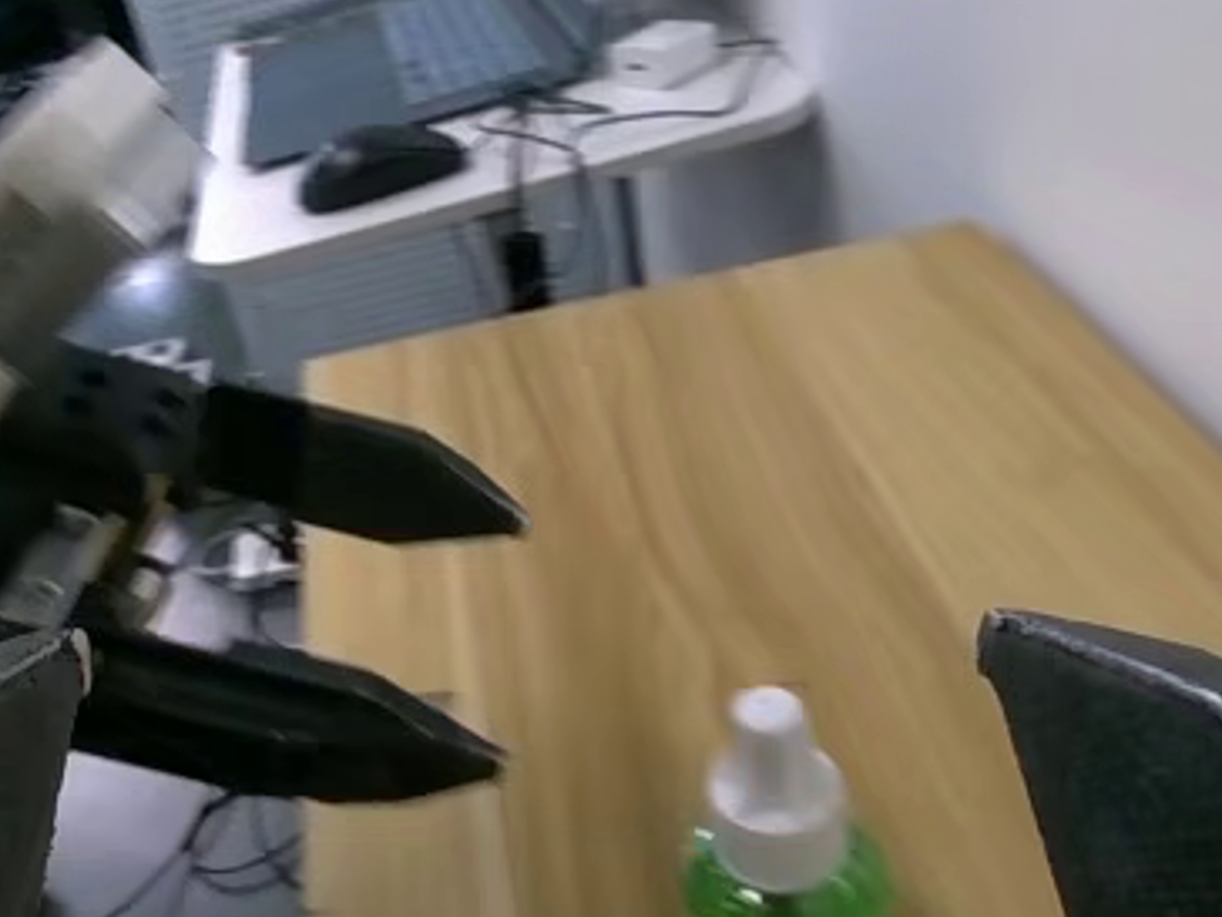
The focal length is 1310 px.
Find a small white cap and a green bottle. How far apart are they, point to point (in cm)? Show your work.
Small white cap: pixel (780, 797), depth ≈ 27.2 cm
Green bottle: pixel (780, 878), depth ≈ 27.6 cm
Difference in the image plane ≈ 1.8 cm
Depth difference = 27.6 − 27.2 = 0.4 cm
Total distance = √(difference in the image plane² + depth difference²) = √(1.8² + 0.4²) = 1.8 cm
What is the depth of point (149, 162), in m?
0.212
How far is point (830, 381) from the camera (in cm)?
49.6
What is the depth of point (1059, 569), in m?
0.387
